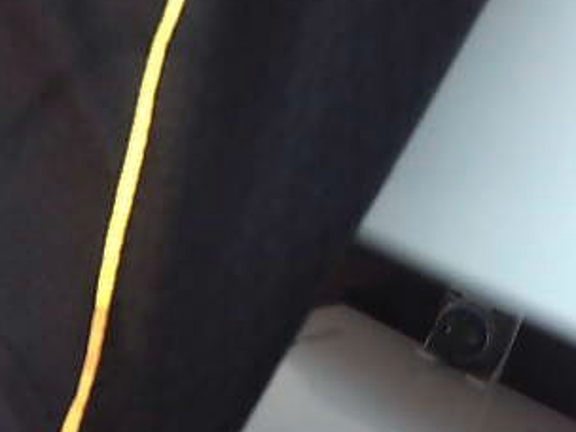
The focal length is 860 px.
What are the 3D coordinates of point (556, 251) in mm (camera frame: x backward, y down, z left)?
(-170, 7, -51)

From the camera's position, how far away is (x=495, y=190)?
0.572 ft

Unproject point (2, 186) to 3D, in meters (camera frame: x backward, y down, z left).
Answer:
(-0.215, -0.007, 0.072)

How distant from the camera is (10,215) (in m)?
0.213

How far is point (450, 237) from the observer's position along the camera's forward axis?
0.180 m

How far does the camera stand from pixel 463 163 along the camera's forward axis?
177 millimetres

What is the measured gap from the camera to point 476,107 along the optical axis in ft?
0.569

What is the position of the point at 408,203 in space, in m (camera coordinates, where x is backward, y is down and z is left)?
(-0.184, -0.003, -0.025)

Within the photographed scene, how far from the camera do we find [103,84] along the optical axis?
0.202m

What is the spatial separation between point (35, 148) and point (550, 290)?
12.5 centimetres

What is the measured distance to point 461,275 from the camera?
0.592 ft

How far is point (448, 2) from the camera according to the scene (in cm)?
15.3

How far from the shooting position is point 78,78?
0.206m
